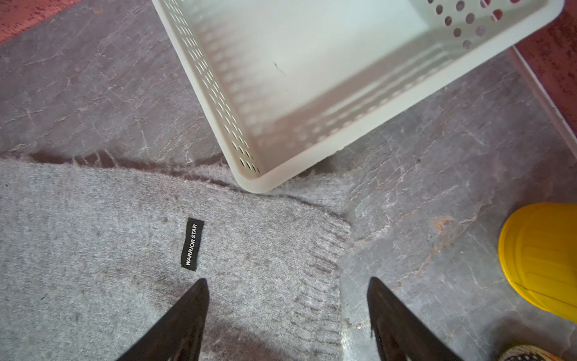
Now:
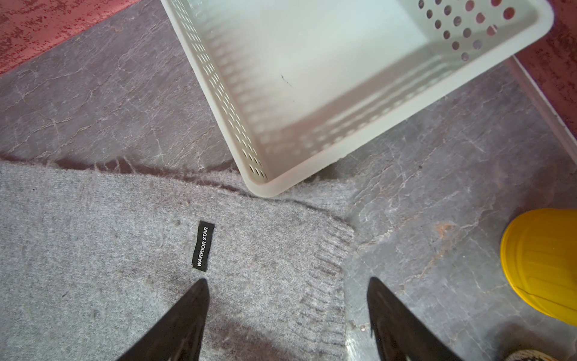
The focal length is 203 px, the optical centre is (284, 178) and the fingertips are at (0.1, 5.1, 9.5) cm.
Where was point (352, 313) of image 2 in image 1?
[348, 310]
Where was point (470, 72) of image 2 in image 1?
[471, 61]
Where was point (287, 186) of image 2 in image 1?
[280, 181]
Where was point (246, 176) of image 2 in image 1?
[236, 170]
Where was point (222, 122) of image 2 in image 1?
[210, 112]
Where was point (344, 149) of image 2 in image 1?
[340, 142]
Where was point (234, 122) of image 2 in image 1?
[223, 113]
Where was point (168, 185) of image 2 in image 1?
[154, 180]
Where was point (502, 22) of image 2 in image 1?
[508, 6]
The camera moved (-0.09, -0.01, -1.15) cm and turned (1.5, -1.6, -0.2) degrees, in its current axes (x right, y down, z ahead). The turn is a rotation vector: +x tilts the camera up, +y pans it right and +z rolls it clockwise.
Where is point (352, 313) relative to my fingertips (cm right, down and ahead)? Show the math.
In image 1: (348, 310)
Lens distortion: small
With the camera's turn undone = (348, 310) rotated by (-1.5, 1.6, 0.2) degrees = (355, 319)
Shift in y = 319 − 313 = 6 px, too small to triangulate
Depth by eye ≈ 20.8 cm
Right of the camera ≈ 6.9 cm
Down from the camera ≈ 12.9 cm
From the fingertips = (right, down, depth) − fingertips = (6.9, 12.9, 20.8) − (0.1, 5.1, 9.5) = (6.8, 7.8, 11.3) cm
Is that point where the fingertips would close? no
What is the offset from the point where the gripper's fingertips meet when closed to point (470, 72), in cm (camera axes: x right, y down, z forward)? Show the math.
In image 1: (471, 61)
Lens distortion: small, but non-square pixels can throw off triangulation
Depth by eye ≈ 14.7 cm
Right of the camera ≈ 13.5 cm
Down from the camera ≈ -7.2 cm
From the fingertips = (right, down, depth) − fingertips = (13.5, -7.2, 14.7) − (0.1, 5.1, 9.5) = (13.4, -12.3, 5.2) cm
Is that point where the fingertips would close? no
